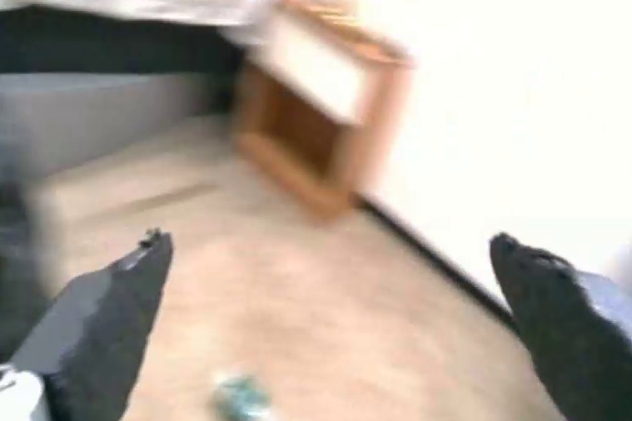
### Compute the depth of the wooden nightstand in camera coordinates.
1.2 metres

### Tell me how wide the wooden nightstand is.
0.5 metres

